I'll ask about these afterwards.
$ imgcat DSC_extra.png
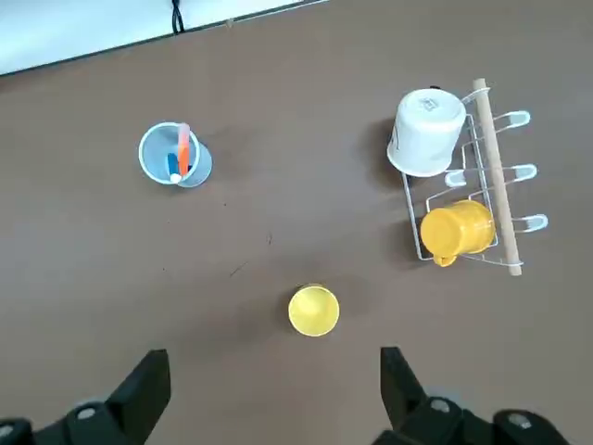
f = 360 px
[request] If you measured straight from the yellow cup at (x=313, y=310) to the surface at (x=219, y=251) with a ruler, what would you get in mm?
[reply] 190
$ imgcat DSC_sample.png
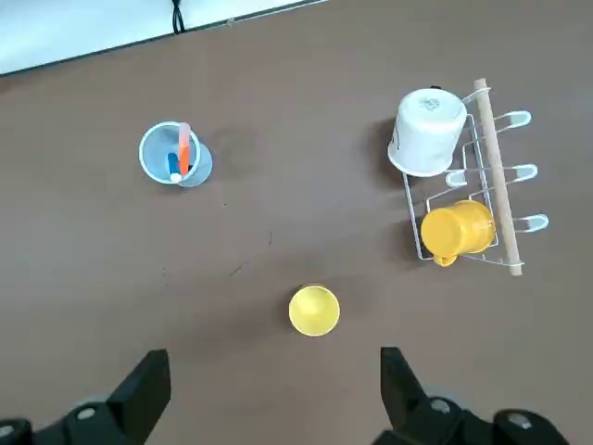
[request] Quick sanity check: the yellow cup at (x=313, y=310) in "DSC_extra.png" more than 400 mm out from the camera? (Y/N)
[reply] Y.
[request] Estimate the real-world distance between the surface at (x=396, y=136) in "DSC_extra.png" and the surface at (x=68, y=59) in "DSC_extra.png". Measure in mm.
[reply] 569
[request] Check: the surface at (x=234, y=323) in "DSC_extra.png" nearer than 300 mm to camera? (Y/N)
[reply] N.
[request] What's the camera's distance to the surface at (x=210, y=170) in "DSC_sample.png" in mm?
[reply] 612
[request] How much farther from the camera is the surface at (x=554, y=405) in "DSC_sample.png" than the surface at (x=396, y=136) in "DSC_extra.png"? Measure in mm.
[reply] 117
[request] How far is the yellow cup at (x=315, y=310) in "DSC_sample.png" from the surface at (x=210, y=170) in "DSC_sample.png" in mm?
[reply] 293
